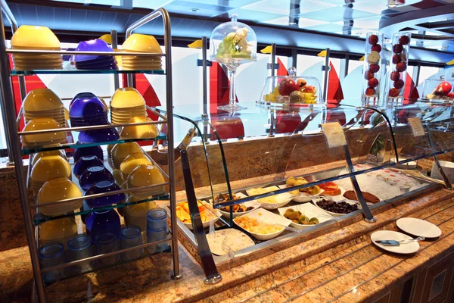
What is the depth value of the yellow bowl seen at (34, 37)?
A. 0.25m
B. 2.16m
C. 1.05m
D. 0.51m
C
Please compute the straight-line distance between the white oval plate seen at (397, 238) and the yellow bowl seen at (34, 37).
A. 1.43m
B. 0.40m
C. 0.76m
A
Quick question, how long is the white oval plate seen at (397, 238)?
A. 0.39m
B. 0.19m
B
